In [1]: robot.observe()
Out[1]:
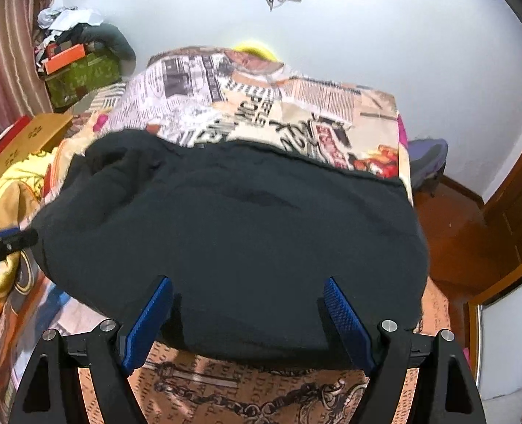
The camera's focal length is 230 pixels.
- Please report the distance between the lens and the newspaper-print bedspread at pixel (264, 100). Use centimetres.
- Around 49.6cm.
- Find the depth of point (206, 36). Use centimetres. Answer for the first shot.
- Around 103.1cm.
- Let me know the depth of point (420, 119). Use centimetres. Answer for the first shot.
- Around 109.1cm.
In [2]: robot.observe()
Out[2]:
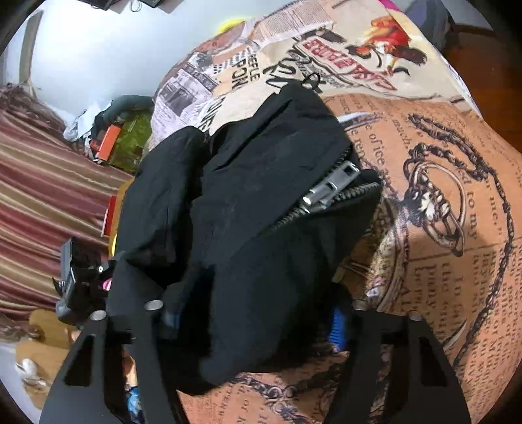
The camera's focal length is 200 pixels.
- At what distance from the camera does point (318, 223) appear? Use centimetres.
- Around 8.0cm.
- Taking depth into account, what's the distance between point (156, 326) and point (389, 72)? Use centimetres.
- Around 36.0cm.
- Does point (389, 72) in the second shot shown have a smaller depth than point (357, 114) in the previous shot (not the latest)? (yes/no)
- Yes.
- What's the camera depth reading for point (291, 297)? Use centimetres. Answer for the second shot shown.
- Around 7.1cm.
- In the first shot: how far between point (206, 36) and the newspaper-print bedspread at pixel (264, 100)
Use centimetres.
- Around 101.6cm.
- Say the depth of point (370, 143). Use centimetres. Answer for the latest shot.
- Around 10.6cm.
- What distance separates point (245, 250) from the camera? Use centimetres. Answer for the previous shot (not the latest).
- Around 13.6cm.
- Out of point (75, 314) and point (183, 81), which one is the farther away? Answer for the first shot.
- Point (183, 81).
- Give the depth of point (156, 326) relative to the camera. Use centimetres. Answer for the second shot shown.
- Around 6.4cm.
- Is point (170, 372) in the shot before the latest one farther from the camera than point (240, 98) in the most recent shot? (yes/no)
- No.
